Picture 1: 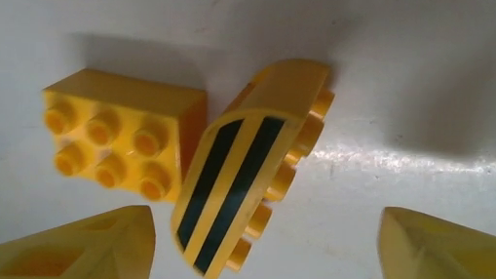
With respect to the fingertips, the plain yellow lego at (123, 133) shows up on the left side of the frame.
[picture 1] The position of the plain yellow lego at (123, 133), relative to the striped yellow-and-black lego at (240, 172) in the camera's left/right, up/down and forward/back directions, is 3.6 cm left, 0.6 cm up and 2.4 cm forward.
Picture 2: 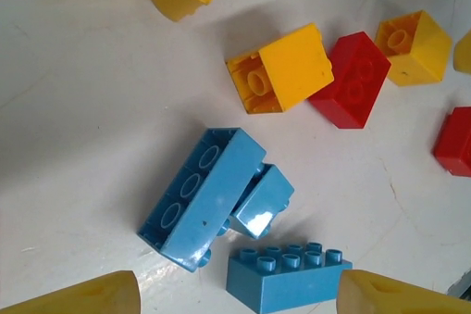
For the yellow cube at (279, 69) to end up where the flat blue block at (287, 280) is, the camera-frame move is 0.5 cm right, 10.2 cm down and 0.9 cm forward.
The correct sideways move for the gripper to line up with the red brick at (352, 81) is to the right.
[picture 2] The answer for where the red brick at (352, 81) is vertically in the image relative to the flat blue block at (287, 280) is up.
